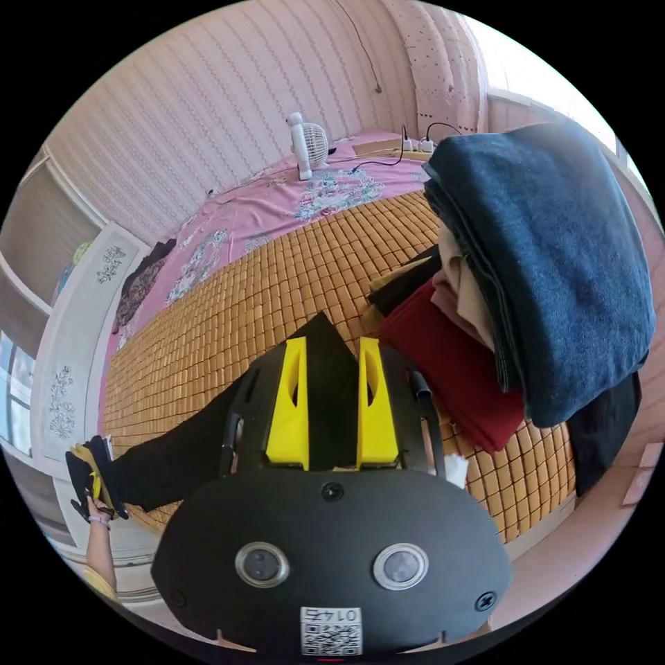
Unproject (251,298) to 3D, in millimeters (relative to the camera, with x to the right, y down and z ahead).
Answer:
(-237, -116, 514)

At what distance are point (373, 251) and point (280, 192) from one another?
2.387ft

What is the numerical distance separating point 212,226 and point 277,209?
21.16 inches

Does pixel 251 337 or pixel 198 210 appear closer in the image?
pixel 251 337

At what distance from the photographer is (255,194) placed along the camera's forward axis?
0.904 m

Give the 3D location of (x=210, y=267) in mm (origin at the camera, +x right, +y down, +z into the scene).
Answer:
(-523, -305, 687)

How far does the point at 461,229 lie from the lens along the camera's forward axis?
126 mm

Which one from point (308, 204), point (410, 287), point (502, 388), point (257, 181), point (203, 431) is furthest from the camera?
point (257, 181)

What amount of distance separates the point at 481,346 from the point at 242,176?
1.997 m

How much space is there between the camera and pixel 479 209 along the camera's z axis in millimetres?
98

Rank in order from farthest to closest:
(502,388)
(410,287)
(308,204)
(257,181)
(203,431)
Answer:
1. (257,181)
2. (308,204)
3. (203,431)
4. (410,287)
5. (502,388)

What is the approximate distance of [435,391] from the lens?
0.767ft

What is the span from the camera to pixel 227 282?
0.590 metres

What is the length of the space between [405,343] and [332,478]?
223mm

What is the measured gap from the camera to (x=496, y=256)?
0.337ft

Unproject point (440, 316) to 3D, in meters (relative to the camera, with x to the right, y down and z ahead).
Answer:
(0.137, -0.030, 0.229)

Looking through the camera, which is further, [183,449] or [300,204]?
[300,204]

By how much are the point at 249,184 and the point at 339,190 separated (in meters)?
0.915

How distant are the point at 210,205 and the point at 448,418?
6.228ft

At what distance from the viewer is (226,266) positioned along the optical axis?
0.639 metres

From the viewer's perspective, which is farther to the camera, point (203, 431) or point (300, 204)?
point (300, 204)

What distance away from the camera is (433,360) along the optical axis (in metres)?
0.228

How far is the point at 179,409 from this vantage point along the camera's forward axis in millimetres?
444
